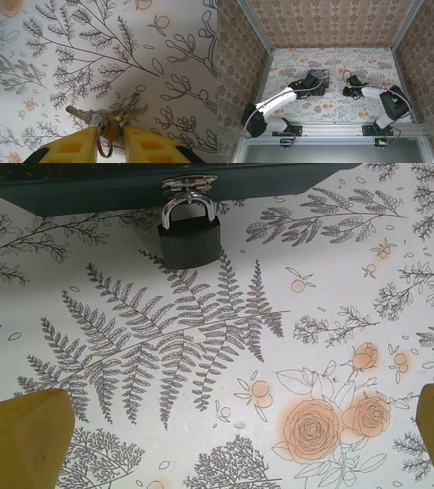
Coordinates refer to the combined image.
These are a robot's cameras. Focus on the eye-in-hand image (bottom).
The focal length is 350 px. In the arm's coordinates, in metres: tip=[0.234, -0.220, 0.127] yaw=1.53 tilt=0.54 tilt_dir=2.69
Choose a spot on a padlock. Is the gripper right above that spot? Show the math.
Padlock: pixel (189, 240)
Spot straight below the gripper: (198, 341)
Offset right in the picture ≈ -0.007 m
Offset up in the picture ≈ 0.055 m
Picture right, in the arm's axes = (cos(yaw), sin(yaw)) = (cos(1.53), sin(1.53)) = (0.041, 0.999)
Picture up, in the arm's axes = (-sin(yaw), cos(yaw)) = (-0.999, 0.041)
Move = offset right × picture right + offset up × picture up = -0.007 × (0.041, 0.999) + 0.055 × (-0.999, 0.041) = (-0.055, -0.005) m
New position = tip + move = (0.234, -0.220) + (-0.055, -0.005) = (0.179, -0.225) m
Length of the move = √((-0.055)² + (-0.005)²) = 0.055 m
Lined up (within 0.02 m)? 0.055 ≥ 0.02, so no
